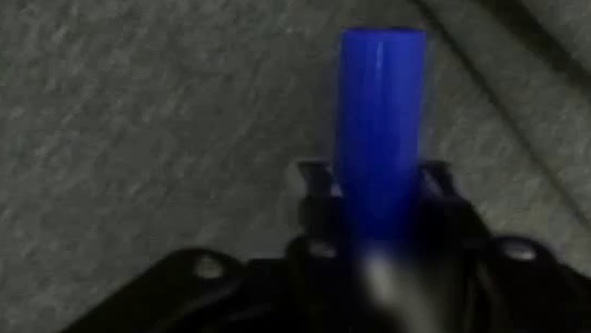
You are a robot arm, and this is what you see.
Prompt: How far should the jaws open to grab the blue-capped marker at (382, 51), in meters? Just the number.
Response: 0.016

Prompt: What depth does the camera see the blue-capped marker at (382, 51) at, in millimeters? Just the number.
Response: 152

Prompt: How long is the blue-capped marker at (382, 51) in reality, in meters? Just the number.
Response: 0.043

